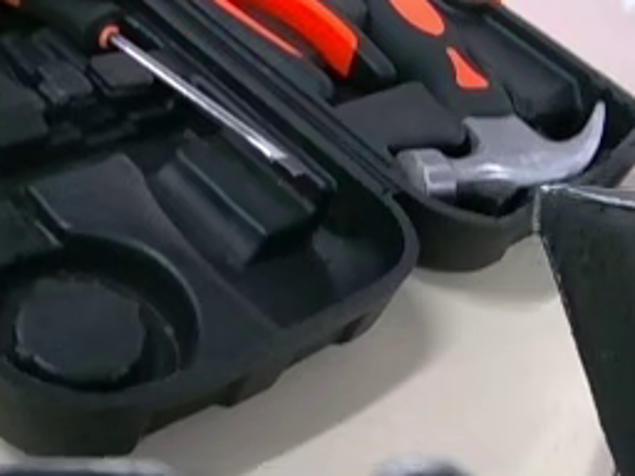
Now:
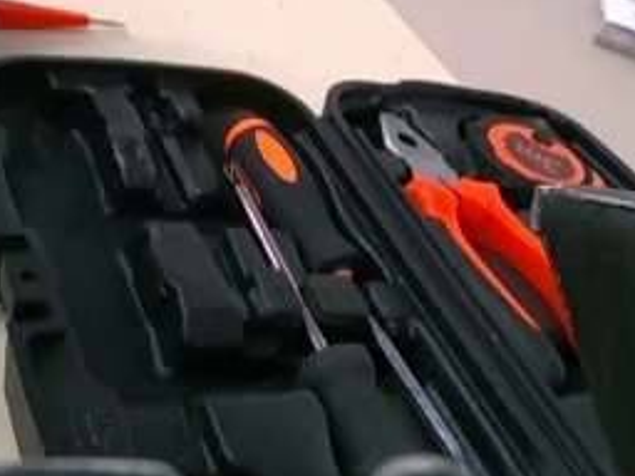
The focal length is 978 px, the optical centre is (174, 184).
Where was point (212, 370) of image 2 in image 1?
[26, 159]
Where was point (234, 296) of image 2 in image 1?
[26, 92]
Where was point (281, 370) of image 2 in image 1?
[89, 147]
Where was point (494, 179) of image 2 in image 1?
out of view
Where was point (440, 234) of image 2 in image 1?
out of view
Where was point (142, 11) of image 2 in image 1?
out of view
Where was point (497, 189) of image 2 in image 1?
out of view
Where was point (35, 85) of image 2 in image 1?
out of view
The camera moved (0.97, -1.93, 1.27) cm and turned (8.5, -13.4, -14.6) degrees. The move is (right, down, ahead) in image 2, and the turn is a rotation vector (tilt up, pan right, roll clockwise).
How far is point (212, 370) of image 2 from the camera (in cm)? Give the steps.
Match in image 1: (26, 159)
Lens distortion: small
With the camera's turn undone = (26, 159) rotated by (-8.5, 13.4, 14.6) degrees = (246, 296)
Shift in y = 296 - 370 = -74 px
Pixels from centre = 296 - 184 = 112 px
Depth = (focal length · move down - pixels from centre · move ahead) / shift = (978 · (-1.93) - 112 · 1.27) / (-74) = (-1887.54 - 142.24) / (-74) = -2029.78 / (-74) = 27.4 cm
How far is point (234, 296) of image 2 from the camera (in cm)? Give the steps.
Match in image 1: (26, 92)
Lens distortion: small
With the camera's turn undone = (26, 92) rotated by (-8.5, 13.4, 14.6) degrees = (263, 232)
Shift in y = 232 - 296 = -64 px
Pixels from centre = 232 - 184 = 48 px
Depth = (focal length · move down - pixels from centre · move ahead) / shift = (978 · (-1.93) - 48 · 1.27) / (-64) = (-1887.54 - 60.96) / (-64) = -1948.5 / (-64) = 30.4 cm
